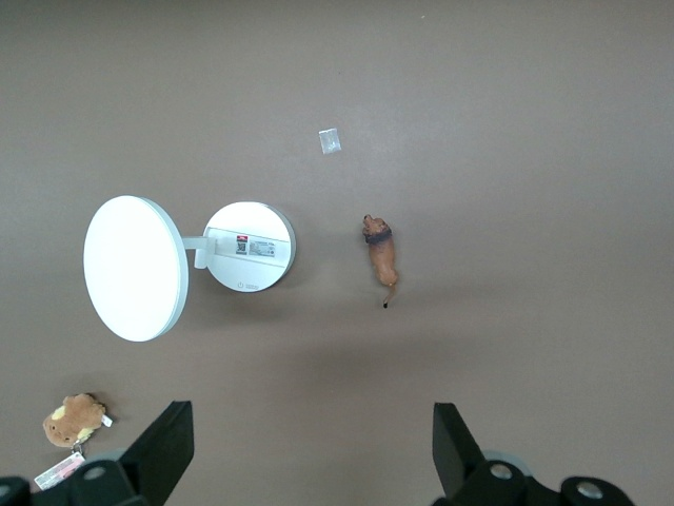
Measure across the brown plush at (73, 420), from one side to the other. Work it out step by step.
Physical size ≈ 5.8 cm
Opposite edges: (60, 408), (90, 436)
Size in pixels = √((90 - 60)² + (436 - 408)²) = 41 px
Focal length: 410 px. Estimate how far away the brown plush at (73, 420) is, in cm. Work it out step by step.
Depth = focal length × physical size / size in pixels = 410 × 5.8 / 41 = 58.0 cm
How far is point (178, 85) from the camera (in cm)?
54.1
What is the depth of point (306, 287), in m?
0.564
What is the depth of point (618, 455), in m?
0.563
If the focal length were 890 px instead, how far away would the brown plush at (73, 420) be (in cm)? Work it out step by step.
Depth = focal length × physical size / size in pixels = 890 × 5.8 / 41 = 125.9 cm
